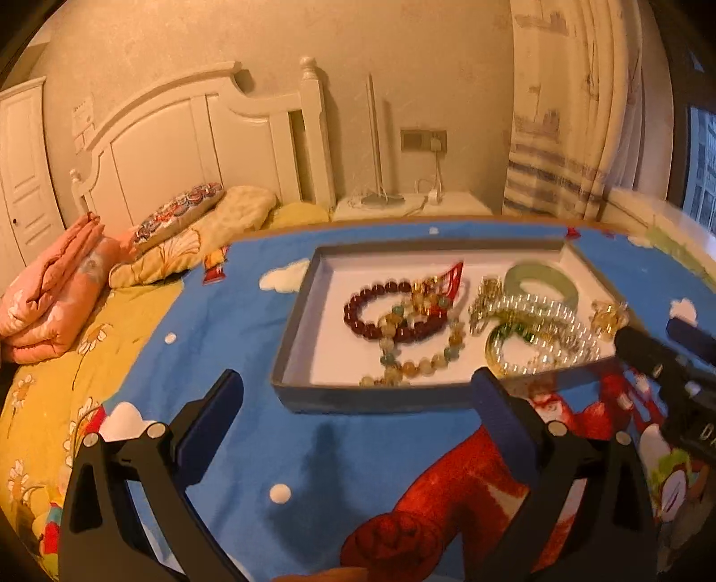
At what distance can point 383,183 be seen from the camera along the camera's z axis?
39.01 inches

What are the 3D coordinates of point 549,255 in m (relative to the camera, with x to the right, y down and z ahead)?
(0.224, -0.046, 0.263)

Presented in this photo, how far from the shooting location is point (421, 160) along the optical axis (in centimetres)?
92.8

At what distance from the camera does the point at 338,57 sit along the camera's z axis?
27.66 inches

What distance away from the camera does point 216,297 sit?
0.884 ft

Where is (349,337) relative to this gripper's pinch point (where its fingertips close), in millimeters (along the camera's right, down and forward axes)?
(-5, -1, 81)

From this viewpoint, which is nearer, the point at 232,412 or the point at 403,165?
the point at 232,412

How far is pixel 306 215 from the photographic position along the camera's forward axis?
0.88 m

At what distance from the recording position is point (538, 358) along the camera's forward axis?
17.0cm

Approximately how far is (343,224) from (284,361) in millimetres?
269

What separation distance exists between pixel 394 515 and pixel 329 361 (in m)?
0.12

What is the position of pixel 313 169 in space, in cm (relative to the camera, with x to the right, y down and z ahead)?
(-15.4, -45.0, 91.6)

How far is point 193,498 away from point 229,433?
0.05 meters

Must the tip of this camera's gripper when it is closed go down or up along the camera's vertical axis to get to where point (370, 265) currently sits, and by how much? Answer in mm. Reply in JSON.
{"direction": "up", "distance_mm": 65}

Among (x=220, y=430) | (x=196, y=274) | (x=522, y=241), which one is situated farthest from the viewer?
(x=196, y=274)

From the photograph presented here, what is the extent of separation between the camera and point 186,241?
66.2cm

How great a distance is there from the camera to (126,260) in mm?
737

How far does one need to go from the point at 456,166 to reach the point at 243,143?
0.81 m

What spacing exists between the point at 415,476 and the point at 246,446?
0.10 metres

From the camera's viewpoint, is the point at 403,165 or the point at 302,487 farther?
the point at 403,165

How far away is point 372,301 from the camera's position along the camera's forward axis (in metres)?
0.24

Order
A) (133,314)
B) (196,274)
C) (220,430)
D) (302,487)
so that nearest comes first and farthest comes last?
1. (220,430)
2. (302,487)
3. (196,274)
4. (133,314)

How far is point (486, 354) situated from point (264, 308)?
196 mm

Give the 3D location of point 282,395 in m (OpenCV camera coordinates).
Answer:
(-0.043, 0.058, 0.149)

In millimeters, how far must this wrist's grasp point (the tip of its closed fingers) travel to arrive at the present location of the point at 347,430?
51

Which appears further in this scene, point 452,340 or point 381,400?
point 452,340

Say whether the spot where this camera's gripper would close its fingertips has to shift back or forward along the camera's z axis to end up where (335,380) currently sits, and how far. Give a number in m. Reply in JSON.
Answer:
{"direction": "forward", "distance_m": 0.050}
